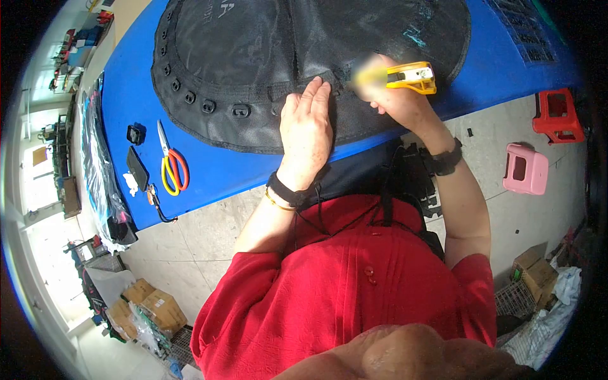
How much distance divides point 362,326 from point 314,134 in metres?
0.246

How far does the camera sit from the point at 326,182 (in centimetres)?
42.0

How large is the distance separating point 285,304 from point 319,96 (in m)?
0.281

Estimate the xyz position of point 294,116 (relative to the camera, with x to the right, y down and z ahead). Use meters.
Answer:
(-0.010, -0.099, 0.268)

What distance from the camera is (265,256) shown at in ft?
1.070

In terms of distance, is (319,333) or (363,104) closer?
(319,333)

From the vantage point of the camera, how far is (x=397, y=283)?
0.635 feet

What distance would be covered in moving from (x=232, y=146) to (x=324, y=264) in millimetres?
279

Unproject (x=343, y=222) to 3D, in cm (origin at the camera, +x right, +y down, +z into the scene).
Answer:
(8.2, 7.3, 37.4)

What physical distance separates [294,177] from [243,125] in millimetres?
144

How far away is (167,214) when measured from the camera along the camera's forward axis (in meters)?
0.472

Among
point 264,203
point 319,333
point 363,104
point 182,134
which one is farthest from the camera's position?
point 182,134

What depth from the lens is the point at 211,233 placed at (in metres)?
1.408

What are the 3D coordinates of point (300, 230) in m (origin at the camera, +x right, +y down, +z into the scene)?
(-0.004, 0.092, 0.388)

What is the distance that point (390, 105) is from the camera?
8.62 inches

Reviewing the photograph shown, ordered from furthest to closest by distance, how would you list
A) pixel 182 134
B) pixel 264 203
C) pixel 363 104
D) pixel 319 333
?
1. pixel 182 134
2. pixel 264 203
3. pixel 363 104
4. pixel 319 333

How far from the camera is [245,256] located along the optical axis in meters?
0.328

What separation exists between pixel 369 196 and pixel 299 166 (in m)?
0.180

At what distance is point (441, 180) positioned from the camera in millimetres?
251

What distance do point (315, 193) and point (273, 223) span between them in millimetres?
128

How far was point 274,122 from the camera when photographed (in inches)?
12.67

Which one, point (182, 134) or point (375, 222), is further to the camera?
point (182, 134)
